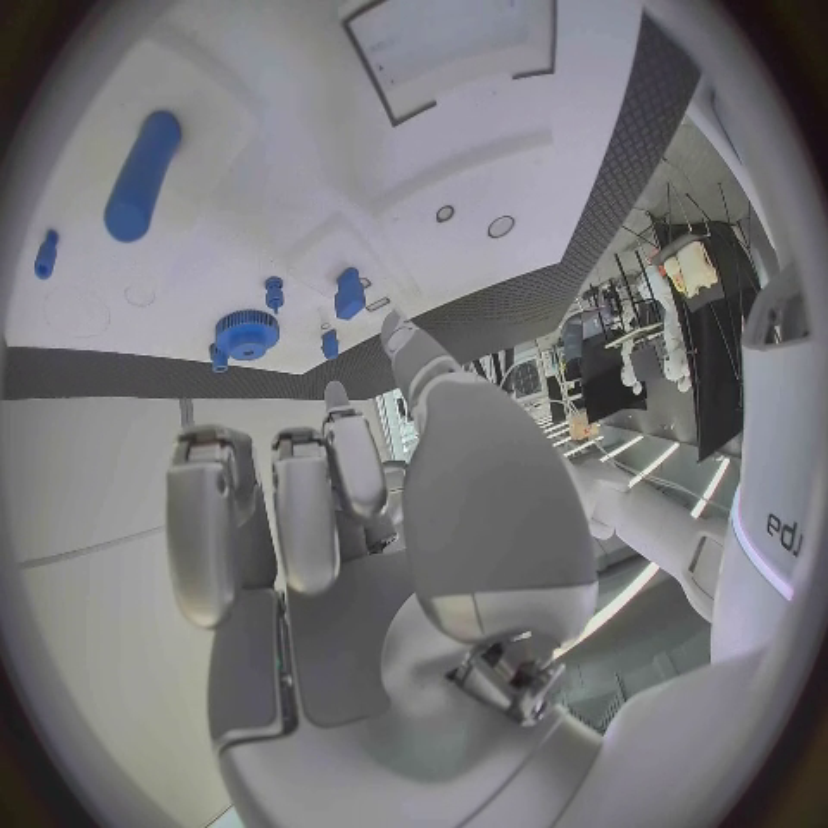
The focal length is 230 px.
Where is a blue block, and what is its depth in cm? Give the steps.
Pixel: (349, 301)
Endpoints: (350, 268), (350, 318)
Size in the image = 318 − 268 = 50 px
Real size ≈ 3.3 cm
Distance from the camera = focal length × real size / size in the image = 230 × 3.3 / 50 = 15.2 cm
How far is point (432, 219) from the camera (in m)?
0.134
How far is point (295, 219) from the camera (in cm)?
11.0
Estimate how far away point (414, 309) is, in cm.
26.0
